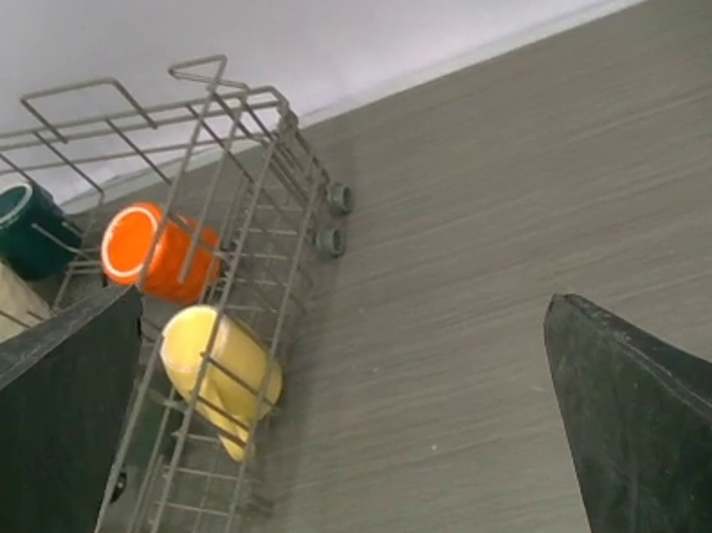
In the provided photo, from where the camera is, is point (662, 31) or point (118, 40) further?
point (118, 40)

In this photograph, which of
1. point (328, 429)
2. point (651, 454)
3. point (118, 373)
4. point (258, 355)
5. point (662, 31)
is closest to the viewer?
point (651, 454)

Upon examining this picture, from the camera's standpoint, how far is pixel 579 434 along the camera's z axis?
13.0 cm

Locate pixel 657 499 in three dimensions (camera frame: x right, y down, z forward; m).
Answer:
(0.041, 0.032, 0.098)

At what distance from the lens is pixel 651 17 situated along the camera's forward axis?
0.710 meters

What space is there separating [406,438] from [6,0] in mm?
591

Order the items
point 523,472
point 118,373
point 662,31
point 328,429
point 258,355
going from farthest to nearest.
point 662,31 > point 328,429 > point 258,355 > point 523,472 > point 118,373

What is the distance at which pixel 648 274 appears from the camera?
584 mm

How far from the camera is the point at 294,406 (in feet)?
2.150

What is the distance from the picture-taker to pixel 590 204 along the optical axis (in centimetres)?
63.4

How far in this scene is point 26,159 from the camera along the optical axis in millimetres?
882

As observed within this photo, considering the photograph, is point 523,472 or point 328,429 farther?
point 328,429

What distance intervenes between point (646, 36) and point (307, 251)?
40.9 centimetres

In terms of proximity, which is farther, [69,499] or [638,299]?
[638,299]

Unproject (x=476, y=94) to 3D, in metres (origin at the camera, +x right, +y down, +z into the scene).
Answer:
(0.130, -0.186, 0.753)

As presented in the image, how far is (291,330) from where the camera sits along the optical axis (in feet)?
2.285

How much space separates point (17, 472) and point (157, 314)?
26.77 inches

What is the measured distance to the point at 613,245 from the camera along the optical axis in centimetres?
60.7

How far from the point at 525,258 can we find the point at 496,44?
282 millimetres

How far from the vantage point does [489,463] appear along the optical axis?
1.846ft

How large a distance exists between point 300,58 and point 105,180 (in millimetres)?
314

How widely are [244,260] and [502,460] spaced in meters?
0.343

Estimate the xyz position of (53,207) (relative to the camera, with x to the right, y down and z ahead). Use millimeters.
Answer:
(-350, -68, 810)
